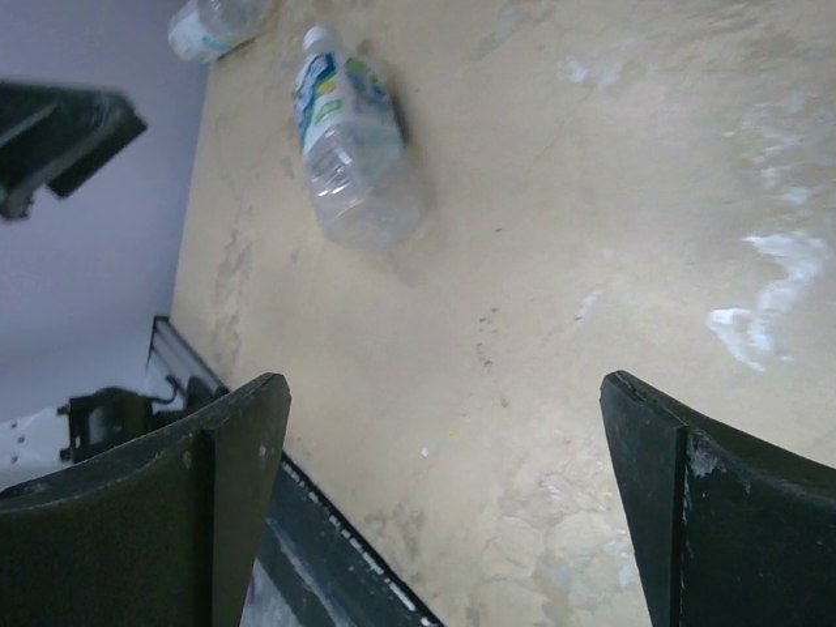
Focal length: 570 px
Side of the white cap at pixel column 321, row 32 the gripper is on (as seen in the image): right
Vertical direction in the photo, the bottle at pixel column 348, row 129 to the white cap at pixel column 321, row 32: up.
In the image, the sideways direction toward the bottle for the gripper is left.
